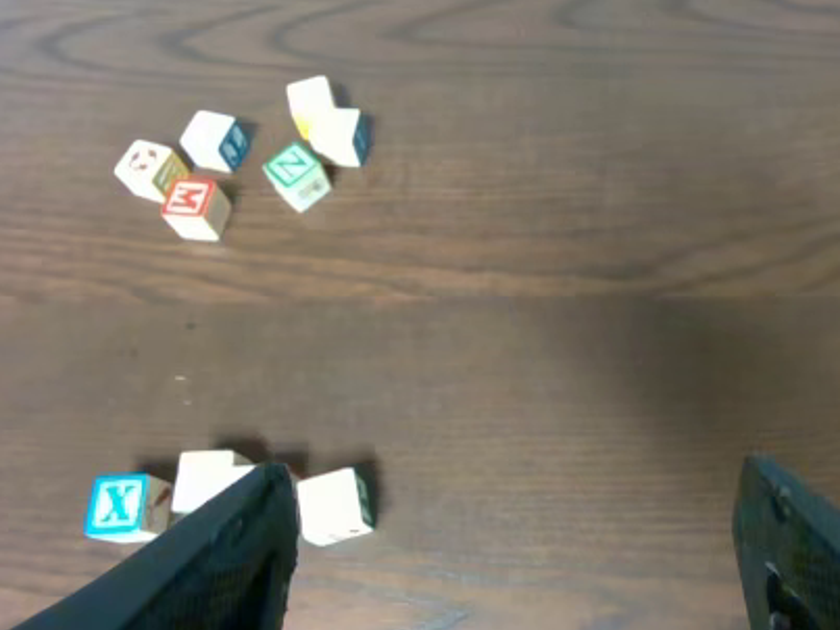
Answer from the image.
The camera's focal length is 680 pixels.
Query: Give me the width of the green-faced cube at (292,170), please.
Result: Probably around 3.5 centimeters.
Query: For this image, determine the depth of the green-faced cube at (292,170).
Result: 45.8 centimeters or so.
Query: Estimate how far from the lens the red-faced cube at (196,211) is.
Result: It's roughly 44.7 centimeters from the lens.
